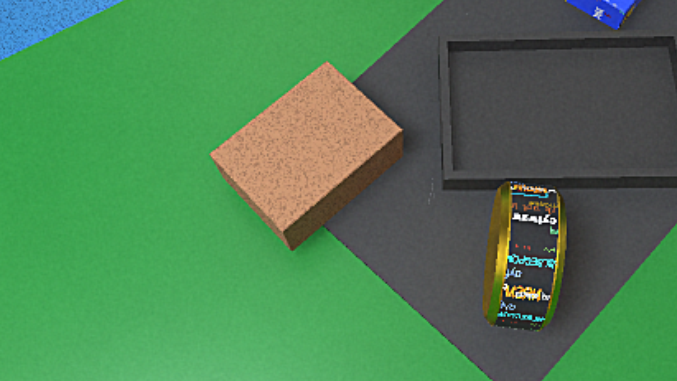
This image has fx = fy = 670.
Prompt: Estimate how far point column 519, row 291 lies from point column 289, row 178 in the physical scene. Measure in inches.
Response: roughly 6.3 inches

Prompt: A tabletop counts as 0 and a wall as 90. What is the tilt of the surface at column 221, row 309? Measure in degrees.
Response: roughly 0 deg

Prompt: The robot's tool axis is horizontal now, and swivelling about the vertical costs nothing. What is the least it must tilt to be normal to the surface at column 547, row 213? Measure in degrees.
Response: roughly 74 deg

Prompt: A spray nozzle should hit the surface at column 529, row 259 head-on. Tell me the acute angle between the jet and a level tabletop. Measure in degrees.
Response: roughly 68 deg

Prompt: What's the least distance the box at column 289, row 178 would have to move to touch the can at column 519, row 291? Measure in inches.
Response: roughly 2.9 inches

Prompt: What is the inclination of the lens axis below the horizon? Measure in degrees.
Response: roughly 65 deg

